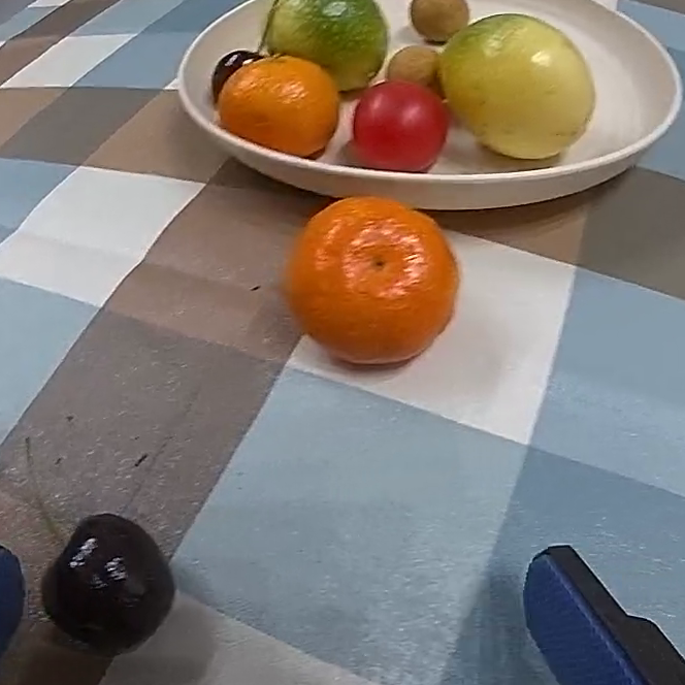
Turn this picture upside down. Is the dark cherry at (106, 582) then on the left or right of the loose orange at (369, 278)?
right
Which side of the image centre has room free of the dark cherry at (106, 582), right or left?
right
